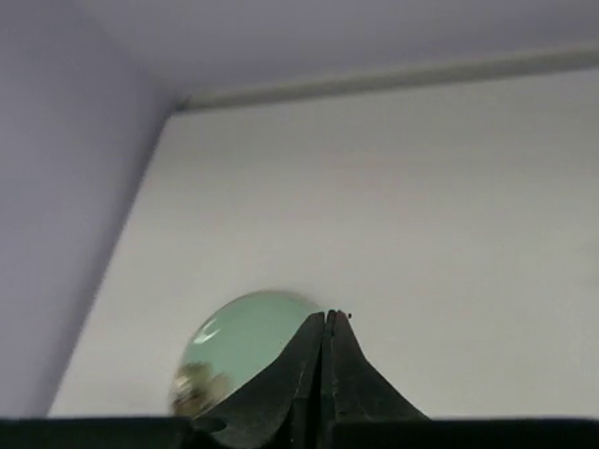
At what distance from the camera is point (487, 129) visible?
0.556 metres

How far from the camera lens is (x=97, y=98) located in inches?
29.51

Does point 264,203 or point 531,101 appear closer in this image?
point 531,101

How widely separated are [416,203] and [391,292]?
0.101 metres

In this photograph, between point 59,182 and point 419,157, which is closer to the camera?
point 419,157

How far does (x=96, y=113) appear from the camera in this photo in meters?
0.748

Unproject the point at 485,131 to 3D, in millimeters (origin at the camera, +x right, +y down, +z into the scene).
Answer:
(198, -99, 556)

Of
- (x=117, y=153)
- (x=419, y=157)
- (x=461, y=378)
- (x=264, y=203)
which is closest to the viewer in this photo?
(x=461, y=378)

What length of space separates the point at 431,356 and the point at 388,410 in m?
0.409

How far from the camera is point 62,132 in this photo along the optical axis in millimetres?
708

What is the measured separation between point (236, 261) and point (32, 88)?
0.323 m

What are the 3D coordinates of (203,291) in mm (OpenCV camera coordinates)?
(-112, 80, 641)

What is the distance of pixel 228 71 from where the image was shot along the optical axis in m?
0.767

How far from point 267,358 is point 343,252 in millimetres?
137

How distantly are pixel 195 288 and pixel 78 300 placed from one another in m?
0.187

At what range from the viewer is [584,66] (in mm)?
542

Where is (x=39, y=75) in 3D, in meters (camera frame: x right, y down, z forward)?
(-0.314, -0.179, 0.683)

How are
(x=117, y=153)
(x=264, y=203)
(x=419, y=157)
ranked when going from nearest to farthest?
(x=419, y=157), (x=264, y=203), (x=117, y=153)

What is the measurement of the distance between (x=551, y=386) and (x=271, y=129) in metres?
0.479

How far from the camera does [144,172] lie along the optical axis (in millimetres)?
814

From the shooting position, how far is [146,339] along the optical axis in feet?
2.135

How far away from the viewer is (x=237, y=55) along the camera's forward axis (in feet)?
2.396

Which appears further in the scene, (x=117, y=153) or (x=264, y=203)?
(x=117, y=153)
